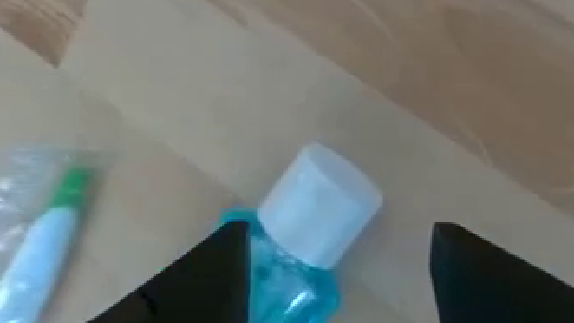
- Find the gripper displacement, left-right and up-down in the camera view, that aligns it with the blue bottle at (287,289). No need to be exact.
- Shift it 1 cm to the left and 3 cm down.
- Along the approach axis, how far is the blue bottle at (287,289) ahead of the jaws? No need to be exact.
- 3 cm in the pointing direction.
